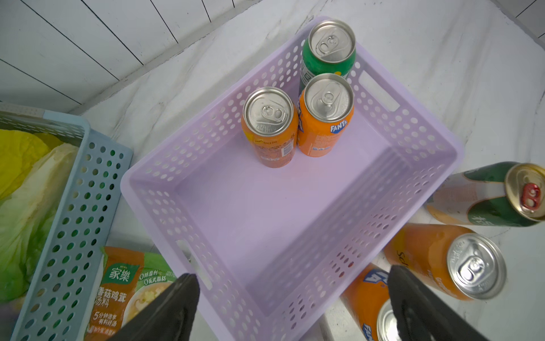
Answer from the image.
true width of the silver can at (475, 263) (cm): 5.3
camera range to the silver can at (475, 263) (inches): 6.9
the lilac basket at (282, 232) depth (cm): 28.5
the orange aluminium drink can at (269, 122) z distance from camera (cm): 20.0
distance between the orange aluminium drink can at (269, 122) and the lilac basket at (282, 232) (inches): 6.2
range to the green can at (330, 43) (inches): 8.5
